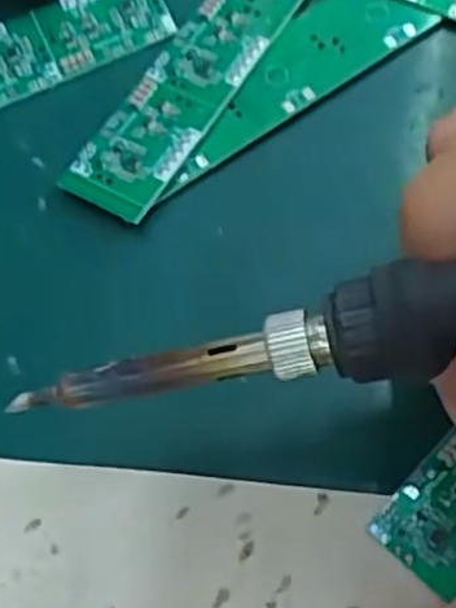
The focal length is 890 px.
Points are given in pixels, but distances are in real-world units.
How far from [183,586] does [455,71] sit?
151 mm

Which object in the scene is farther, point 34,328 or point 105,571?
point 34,328

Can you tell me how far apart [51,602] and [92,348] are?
0.061 metres

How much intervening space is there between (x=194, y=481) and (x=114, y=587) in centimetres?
2.9

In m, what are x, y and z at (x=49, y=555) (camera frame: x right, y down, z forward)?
(-0.040, 0.057, 0.203)

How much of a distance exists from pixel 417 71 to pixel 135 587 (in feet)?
0.498

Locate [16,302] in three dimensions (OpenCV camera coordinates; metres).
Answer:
(-0.052, 0.000, 0.231)

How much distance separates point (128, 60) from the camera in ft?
0.833

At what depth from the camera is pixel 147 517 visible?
20.1 cm

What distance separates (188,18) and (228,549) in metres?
0.145

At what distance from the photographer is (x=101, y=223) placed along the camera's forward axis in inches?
9.19

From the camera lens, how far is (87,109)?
248 mm

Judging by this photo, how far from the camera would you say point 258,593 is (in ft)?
0.635

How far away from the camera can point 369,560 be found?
0.193 metres

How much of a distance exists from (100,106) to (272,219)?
5.7 cm

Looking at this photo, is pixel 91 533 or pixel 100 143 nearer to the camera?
pixel 91 533

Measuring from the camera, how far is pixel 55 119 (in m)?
0.250

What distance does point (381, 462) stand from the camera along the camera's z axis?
201 millimetres

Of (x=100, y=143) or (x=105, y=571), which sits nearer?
(x=105, y=571)

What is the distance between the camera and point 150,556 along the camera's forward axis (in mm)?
199

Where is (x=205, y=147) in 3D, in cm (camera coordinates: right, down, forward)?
(-0.5, -4.0, 23.7)
